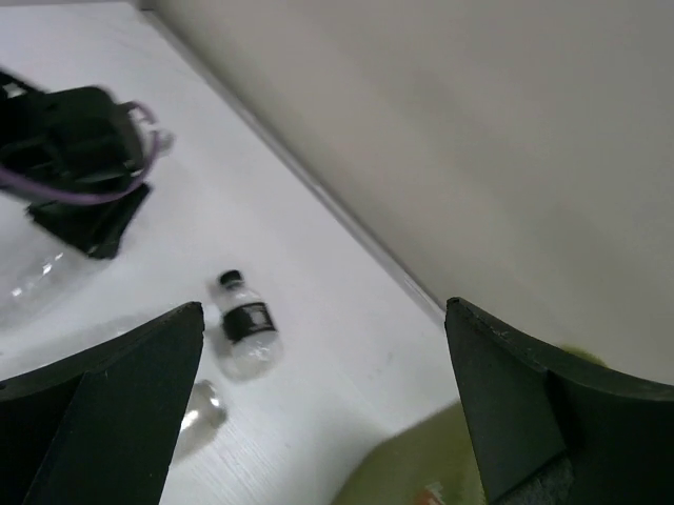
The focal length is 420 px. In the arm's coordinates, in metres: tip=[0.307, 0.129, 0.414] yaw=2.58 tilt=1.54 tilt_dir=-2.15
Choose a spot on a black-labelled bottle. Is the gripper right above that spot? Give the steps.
Black-labelled bottle: at (249, 328)
Spot straight below the gripper: (169, 485)
Offset right in the picture ≈ 0.046 m
Offset up in the picture ≈ 0.160 m
Picture right, in the arm's axes = (cos(yaw), sin(yaw)) = (cos(2.58), sin(2.58)) = (-0.846, 0.533)
Picture up, in the arm's axes = (-sin(yaw), cos(yaw)) = (-0.533, -0.846)
Move = offset right · picture right + offset up · picture up = 0.046 · (-0.846, 0.533) + 0.160 · (-0.533, -0.846) = (-0.124, -0.111) m
New position = tip + move = (0.307, 0.129) + (-0.124, -0.111) = (0.183, 0.018) m
Distance to move = √((-0.124)² + (-0.111)²) = 0.166 m
Lined up (within 0.02 m)? 0.166 ≥ 0.02, so no
